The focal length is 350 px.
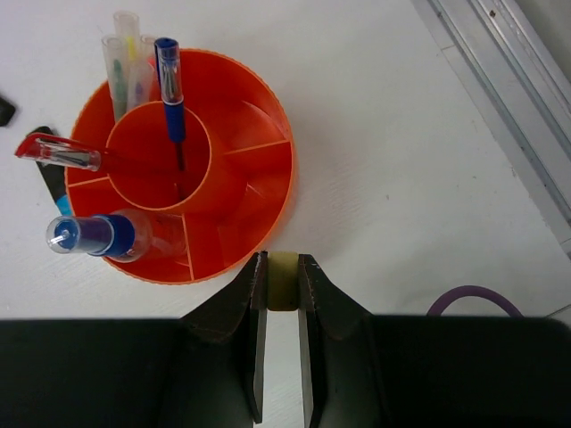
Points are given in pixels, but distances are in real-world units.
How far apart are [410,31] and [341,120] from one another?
0.099 m

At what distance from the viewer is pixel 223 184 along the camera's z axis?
0.732 ft

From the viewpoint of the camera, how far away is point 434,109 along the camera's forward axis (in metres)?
0.296

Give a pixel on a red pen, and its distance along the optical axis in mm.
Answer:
(62, 153), 167 mm

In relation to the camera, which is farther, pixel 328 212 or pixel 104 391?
pixel 328 212

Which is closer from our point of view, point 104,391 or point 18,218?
point 104,391

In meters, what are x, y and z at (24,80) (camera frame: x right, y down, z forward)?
(-0.248, -0.127, 0.334)

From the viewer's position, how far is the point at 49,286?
31.7cm

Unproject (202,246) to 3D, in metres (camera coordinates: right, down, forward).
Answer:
(-0.052, 0.022, 0.232)

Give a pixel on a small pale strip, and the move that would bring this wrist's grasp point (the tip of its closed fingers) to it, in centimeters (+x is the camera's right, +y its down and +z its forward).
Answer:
[283,281], offset (0.0, 0.5, -1.7)

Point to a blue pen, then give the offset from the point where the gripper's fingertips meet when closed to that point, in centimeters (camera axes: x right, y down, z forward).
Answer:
[170,90], offset (-5.5, -8.1, 2.4)

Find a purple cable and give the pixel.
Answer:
(470, 291)

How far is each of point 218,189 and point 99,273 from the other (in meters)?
0.172

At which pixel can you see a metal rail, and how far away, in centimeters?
(509, 80), 30.9 centimeters

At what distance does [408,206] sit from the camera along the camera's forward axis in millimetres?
293

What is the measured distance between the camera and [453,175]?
11.46 inches

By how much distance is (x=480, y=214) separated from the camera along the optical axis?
287 millimetres

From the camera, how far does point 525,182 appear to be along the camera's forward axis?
295 mm

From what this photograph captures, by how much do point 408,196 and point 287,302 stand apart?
197 millimetres

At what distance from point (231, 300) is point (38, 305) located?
1.027ft

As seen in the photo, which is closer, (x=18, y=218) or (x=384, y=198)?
(x=384, y=198)

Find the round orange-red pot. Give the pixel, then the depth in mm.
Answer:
(183, 169), 235 mm

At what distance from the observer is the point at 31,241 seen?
0.322 meters
